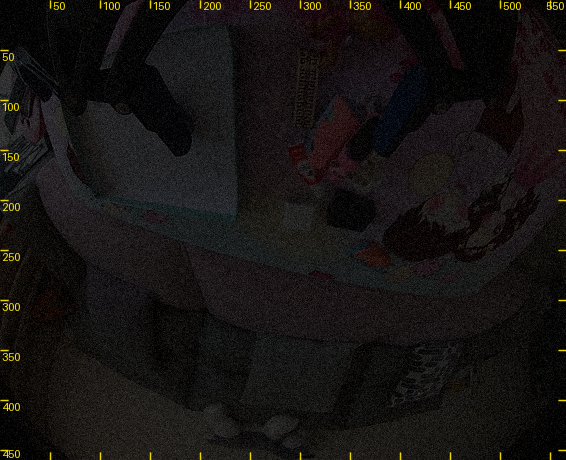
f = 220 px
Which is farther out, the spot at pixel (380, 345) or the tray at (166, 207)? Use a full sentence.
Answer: Of the spot at pixel (380, 345) and the tray at (166, 207), the more remote from the camera is the spot at pixel (380, 345).
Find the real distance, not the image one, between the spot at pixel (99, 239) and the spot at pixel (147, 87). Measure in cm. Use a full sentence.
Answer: The spot at pixel (99, 239) and the spot at pixel (147, 87) sit about 65.4 centimeters from each other.
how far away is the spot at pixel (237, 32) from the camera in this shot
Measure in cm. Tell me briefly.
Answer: The depth of the spot at pixel (237, 32) is 14.1 centimeters.
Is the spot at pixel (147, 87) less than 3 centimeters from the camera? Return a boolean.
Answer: False
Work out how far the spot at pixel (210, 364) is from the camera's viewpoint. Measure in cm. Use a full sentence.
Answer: The z-distance from the camera to the spot at pixel (210, 364) is 76.9 centimeters.
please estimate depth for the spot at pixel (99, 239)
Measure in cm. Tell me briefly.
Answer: The spot at pixel (99, 239) sits 47.1 centimeters from the camera.
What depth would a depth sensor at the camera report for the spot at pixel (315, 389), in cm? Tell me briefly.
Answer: The depth of the spot at pixel (315, 389) is 64.5 centimeters.
